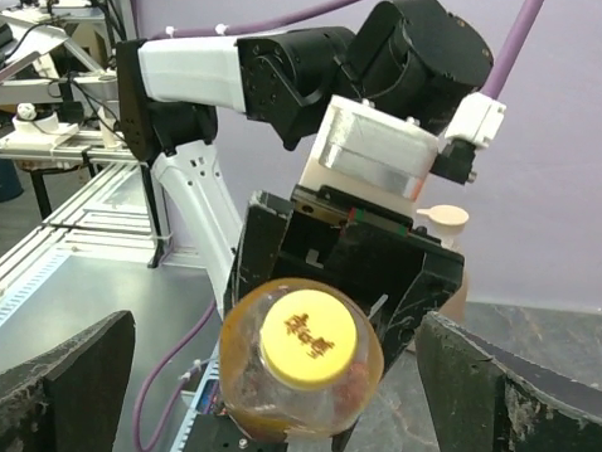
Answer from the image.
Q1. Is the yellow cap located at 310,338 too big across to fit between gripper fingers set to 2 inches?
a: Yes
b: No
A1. b: No

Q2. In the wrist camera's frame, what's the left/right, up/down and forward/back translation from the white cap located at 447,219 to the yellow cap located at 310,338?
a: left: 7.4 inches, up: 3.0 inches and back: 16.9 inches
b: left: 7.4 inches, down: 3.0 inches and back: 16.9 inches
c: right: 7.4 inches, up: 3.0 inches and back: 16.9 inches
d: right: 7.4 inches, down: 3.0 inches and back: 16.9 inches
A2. b: left: 7.4 inches, down: 3.0 inches and back: 16.9 inches

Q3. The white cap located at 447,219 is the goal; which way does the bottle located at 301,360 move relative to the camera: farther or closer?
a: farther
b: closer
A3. a: farther

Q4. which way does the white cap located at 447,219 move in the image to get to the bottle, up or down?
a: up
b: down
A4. b: down

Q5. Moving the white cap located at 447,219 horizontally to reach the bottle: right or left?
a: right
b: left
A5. b: left

